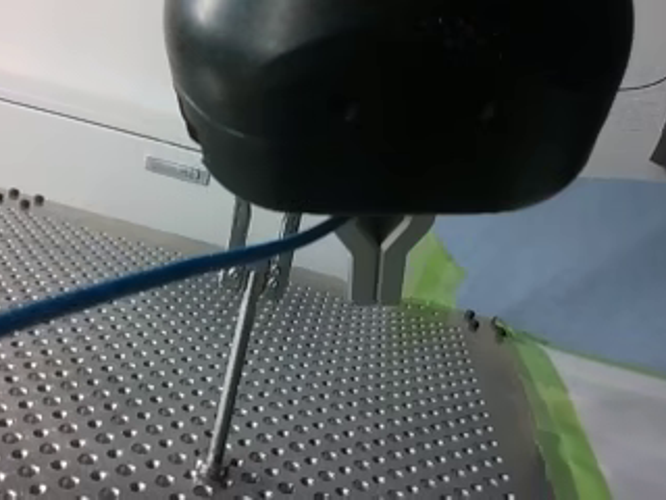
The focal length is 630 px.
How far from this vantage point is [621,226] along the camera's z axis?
1.020 meters

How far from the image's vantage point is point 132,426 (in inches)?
13.78

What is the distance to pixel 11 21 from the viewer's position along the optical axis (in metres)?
1.348

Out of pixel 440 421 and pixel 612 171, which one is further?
pixel 612 171

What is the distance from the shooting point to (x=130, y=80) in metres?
1.359

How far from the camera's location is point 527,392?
53.6 centimetres

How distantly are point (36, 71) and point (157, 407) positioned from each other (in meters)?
1.227

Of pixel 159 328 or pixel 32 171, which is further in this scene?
pixel 32 171

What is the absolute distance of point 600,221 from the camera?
3.373 ft

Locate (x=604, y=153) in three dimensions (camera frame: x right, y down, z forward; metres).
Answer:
(0.542, -0.193, 1.280)

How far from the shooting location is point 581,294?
0.906 m

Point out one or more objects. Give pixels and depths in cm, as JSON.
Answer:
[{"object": "thin post", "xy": [234, 384], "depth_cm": 31.6}]

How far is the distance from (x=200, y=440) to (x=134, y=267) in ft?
0.906

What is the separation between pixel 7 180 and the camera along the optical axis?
1.210 m

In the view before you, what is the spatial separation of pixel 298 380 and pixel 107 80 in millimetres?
1117

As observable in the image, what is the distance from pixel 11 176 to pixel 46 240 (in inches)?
27.93

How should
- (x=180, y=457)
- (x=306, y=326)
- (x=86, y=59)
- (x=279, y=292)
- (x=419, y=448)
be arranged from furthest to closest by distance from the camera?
1. (x=86, y=59)
2. (x=306, y=326)
3. (x=419, y=448)
4. (x=180, y=457)
5. (x=279, y=292)

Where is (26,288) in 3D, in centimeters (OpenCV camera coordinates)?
(-23.7, 3.0, 48.7)
